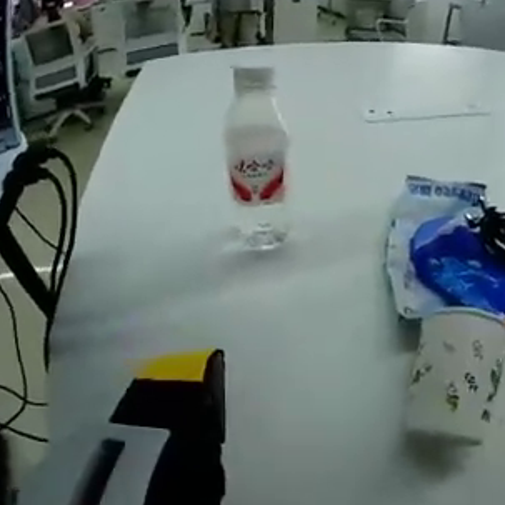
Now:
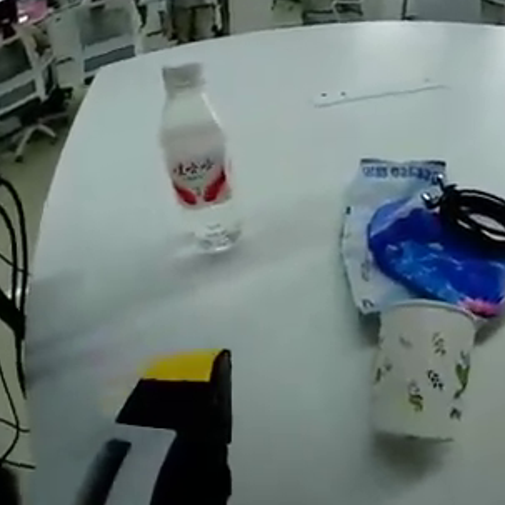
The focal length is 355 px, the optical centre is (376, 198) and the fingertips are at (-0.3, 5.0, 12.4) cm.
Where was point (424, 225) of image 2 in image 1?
[465, 243]
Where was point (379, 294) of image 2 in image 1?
[419, 302]
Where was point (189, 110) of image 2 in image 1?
[256, 111]
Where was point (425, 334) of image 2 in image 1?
[467, 339]
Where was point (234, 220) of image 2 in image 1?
[283, 222]
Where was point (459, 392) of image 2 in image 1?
[491, 395]
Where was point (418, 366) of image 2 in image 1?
[457, 369]
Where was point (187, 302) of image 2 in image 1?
[229, 296]
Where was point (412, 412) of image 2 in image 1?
[448, 411]
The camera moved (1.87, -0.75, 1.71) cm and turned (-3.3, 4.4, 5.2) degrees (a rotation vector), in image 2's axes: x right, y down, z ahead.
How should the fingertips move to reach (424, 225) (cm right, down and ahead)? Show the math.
Same point in image 1: (465, 243)
Lens distortion: too large to triangulate
Depth by eye ≈ 31.7 cm
Right of the camera = (x - centre x) * depth / focal length = (424 - 376) * 31.7 / 355 = 4.3 cm
Down from the camera = (y - centre y) * depth / focal length = (225 - 198) * 31.7 / 355 = 2.4 cm
Offset = (right, down, depth) - fingertips = (4.3, 2.4, 31.7) - (-0.3, 5.0, 12.4) = (4.6, -2.6, 19.3) cm
Is that point where the fingertips would close? no
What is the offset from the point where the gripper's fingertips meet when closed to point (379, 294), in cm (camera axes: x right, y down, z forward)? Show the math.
Same point in image 1: (419, 302)
Lens distortion: too large to triangulate
Depth by eye ≈ 27.4 cm
Right of the camera ≈ 0.2 cm
Down from the camera ≈ 7.6 cm
Offset = (right, down, depth) - fingertips = (0.2, 7.6, 27.4) - (-0.3, 5.0, 12.4) = (0.5, 2.6, 15.0) cm
Is that point where the fingertips would close? no
